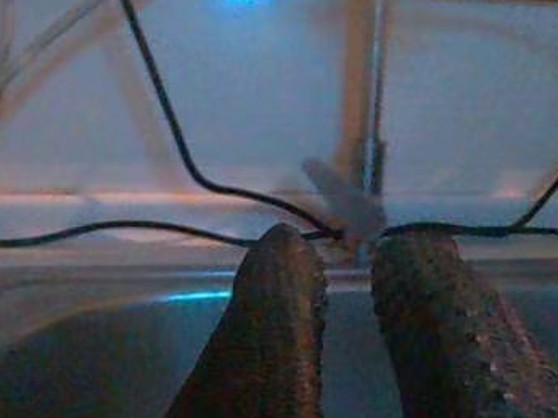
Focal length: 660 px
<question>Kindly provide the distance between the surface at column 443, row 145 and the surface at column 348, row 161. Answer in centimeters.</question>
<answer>8.1 cm</answer>
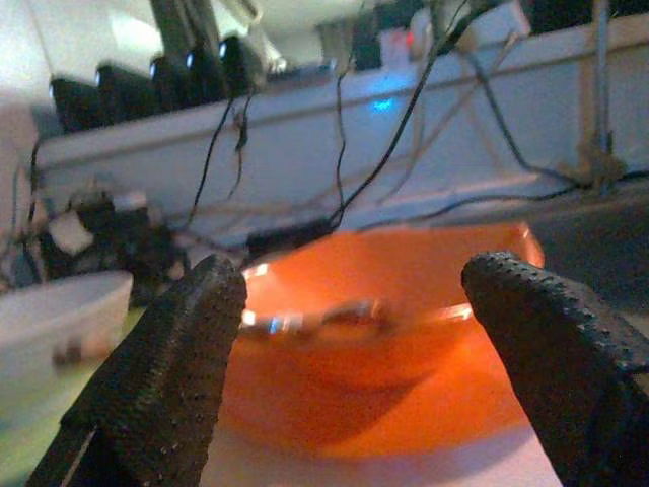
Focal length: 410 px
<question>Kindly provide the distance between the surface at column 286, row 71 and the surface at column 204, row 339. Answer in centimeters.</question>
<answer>54.2 cm</answer>
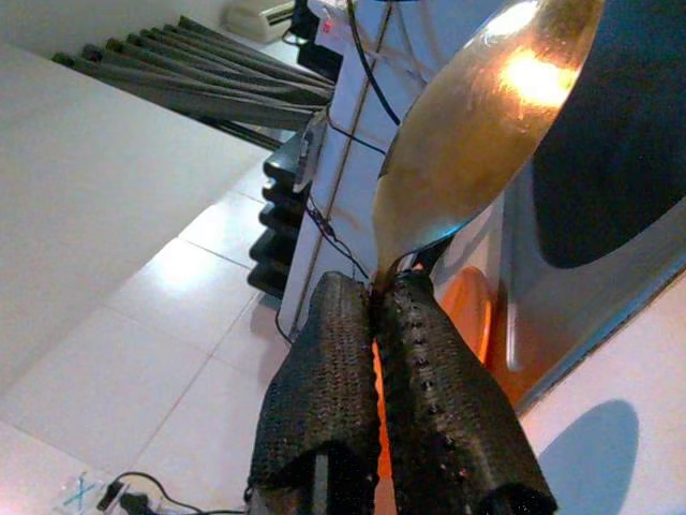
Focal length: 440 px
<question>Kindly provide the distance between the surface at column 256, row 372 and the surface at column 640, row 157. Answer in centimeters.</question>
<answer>75.6 cm</answer>
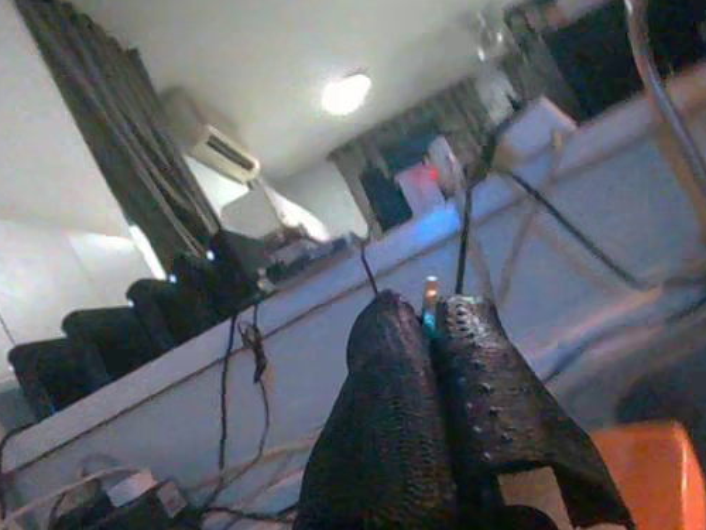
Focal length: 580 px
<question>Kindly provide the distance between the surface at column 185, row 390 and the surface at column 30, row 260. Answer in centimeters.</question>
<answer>46.7 cm</answer>
